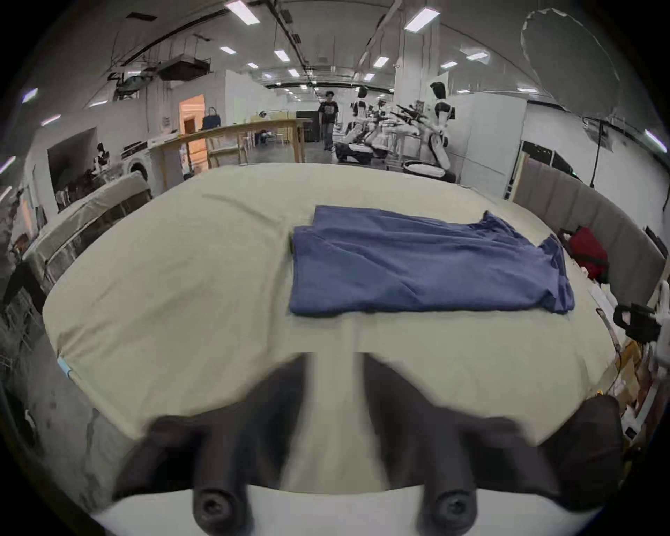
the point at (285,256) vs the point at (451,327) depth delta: 87 mm.
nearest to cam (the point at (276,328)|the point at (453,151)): The point at (276,328).
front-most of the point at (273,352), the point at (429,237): The point at (273,352).
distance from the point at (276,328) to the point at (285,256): 128 mm.
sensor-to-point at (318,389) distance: 156 mm.
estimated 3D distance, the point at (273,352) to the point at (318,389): 57 mm.
